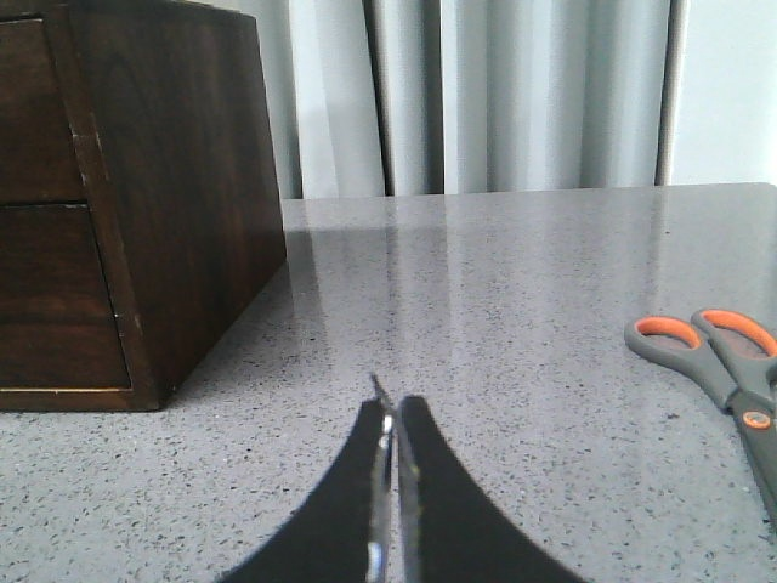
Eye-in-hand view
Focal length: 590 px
From the wrist camera's view, on which side of the gripper, right or left, could another object sit without sharing the scissors @ (735, 379)'s side? Return JSON.

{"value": "left"}

Would shifting the gripper slightly leftward, as seen by the camera, bring it nearer to the scissors @ (735, 379)? Return JSON.

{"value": "no"}

